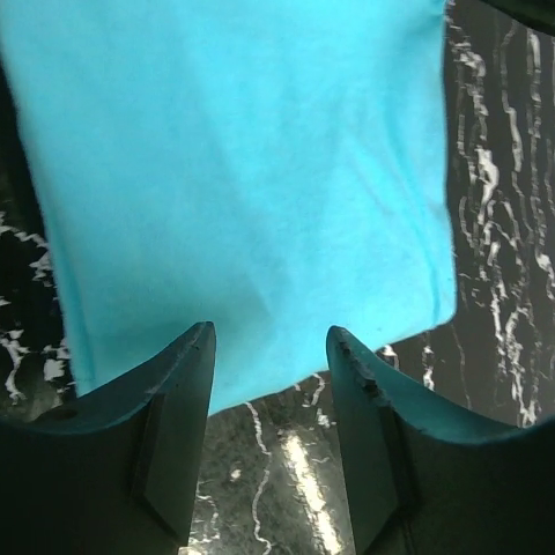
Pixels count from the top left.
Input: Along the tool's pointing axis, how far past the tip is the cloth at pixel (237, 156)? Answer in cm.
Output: approximately 7.0 centimeters
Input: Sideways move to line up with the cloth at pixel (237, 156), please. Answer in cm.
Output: 1.4 centimeters to the left
